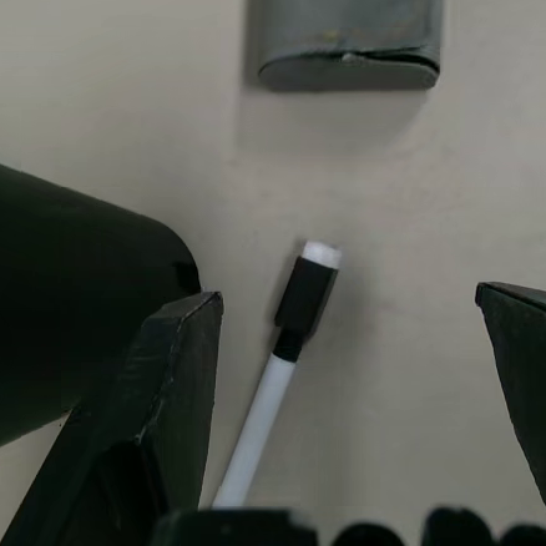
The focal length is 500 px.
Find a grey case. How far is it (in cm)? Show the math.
Pixel: (352, 15)
Opposite edges: (262, 19), (441, 19)
Apparent span = 441 − 262 = 179 px
Real span ≈ 5.3 cm
Distance = focal length × real span ÷ apparent span = 500 × 5.3 ÷ 179 = 14.8 cm
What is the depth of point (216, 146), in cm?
17.8
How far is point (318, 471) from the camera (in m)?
0.170
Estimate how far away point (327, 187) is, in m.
0.169
